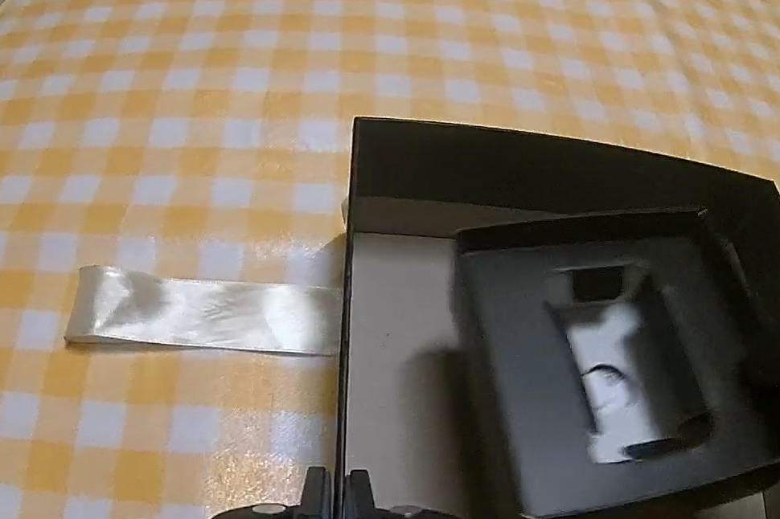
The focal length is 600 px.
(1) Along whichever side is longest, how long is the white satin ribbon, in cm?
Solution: About 11.6 cm.
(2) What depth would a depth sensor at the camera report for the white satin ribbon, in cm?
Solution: About 25.0 cm.
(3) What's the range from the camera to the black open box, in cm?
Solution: About 22.8 cm.
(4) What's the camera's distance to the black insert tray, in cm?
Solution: About 17.9 cm.
